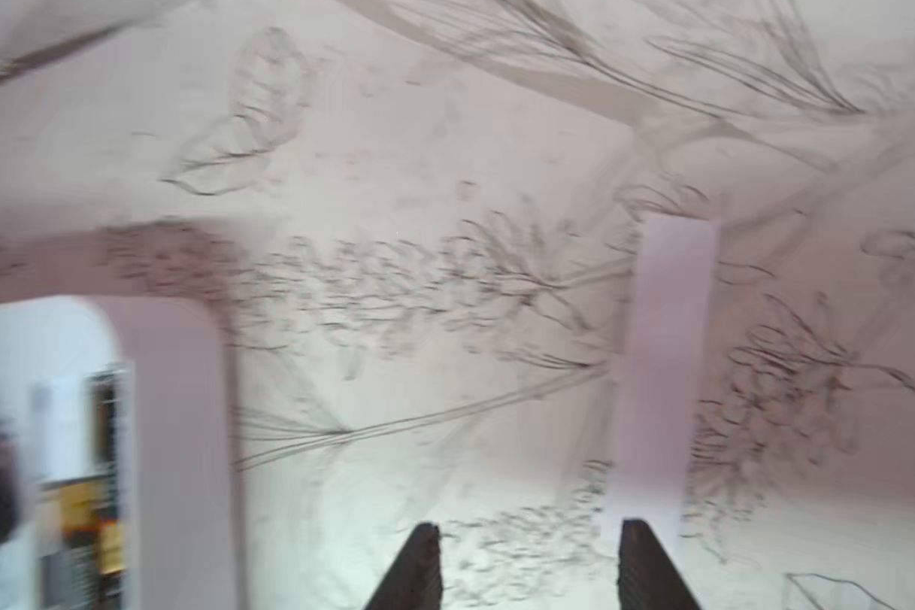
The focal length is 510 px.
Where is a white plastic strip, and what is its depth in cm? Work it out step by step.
Pixel: (658, 371)
Edge pixels: (617, 382), (698, 392)
Size in pixels = √((698 − 617)² + (392 − 382)²) = 82 px
Actual size ≈ 2.5 cm
Distance from the camera = focal length × actual size ÷ size in pixels = 510 × 2.5 ÷ 82 = 15.5 cm
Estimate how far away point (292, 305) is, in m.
0.18
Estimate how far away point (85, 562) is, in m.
0.13
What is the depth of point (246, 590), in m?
0.17
